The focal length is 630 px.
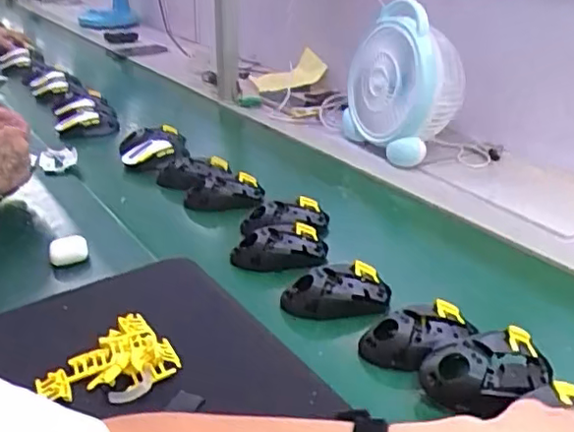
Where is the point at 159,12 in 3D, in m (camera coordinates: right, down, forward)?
(-0.370, -0.591, 1.823)

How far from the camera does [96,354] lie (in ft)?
1.892

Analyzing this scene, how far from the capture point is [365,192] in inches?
38.43

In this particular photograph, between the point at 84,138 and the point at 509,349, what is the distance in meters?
0.864

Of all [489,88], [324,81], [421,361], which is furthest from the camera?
[324,81]

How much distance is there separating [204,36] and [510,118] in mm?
894

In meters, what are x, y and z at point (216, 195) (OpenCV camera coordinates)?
(-0.103, -0.030, 0.916)

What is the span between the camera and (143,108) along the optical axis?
165.7 centimetres

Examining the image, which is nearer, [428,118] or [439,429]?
[439,429]

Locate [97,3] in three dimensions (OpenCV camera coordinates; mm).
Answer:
(-622, -698, 2060)

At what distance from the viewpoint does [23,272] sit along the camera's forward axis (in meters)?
0.738

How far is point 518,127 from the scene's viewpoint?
1.177 meters

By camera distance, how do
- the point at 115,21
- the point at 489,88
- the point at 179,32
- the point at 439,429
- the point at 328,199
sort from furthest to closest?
the point at 115,21 > the point at 179,32 > the point at 489,88 > the point at 328,199 > the point at 439,429

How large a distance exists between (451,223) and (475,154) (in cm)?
25.3

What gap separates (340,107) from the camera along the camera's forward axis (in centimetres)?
120.6

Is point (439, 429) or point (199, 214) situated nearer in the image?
point (439, 429)

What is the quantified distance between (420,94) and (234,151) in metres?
0.454

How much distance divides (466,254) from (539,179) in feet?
0.999

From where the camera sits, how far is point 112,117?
1196 millimetres

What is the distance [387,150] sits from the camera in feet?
3.599

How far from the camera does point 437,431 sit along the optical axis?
1.245 ft

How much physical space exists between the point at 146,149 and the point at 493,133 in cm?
64.9

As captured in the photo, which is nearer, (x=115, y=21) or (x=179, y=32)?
(x=179, y=32)
